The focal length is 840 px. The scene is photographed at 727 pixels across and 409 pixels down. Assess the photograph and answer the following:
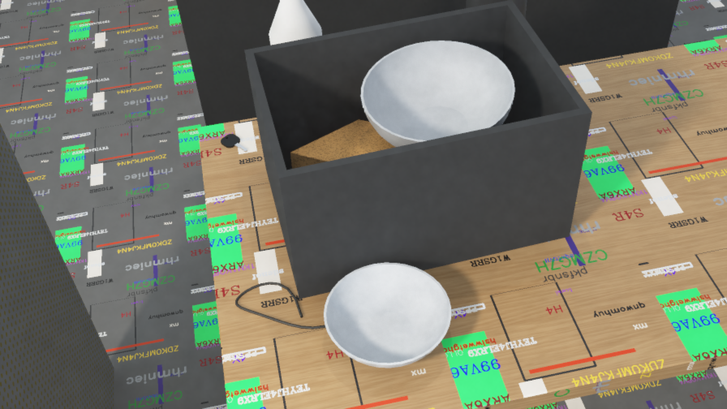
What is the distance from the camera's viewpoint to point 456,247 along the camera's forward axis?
111.5 centimetres

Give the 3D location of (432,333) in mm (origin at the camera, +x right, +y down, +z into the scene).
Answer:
(86, 160, 1040)

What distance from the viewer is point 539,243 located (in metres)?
1.154

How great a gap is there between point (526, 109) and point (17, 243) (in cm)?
78.2

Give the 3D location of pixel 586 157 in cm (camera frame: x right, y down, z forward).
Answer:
(33.6, -7.2, 127.1)

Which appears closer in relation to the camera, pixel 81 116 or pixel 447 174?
pixel 447 174

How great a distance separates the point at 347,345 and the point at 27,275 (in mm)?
566

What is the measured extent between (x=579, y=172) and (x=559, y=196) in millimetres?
44

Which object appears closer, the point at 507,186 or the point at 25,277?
the point at 507,186

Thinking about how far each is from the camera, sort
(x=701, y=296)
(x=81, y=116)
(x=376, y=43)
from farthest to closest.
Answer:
1. (x=81, y=116)
2. (x=376, y=43)
3. (x=701, y=296)

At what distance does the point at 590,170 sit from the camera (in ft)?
4.099

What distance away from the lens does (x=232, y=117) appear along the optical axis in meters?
1.774

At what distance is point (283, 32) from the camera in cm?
118.2

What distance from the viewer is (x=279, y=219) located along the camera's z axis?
3.904ft

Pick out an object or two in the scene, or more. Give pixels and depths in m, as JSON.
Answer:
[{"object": "key", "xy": [232, 142], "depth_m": 1.331}, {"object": "bowl", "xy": [436, 92], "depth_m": 1.169}]

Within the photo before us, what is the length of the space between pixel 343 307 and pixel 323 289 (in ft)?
0.163

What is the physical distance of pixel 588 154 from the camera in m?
1.274

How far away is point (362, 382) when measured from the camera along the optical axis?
39.92 inches
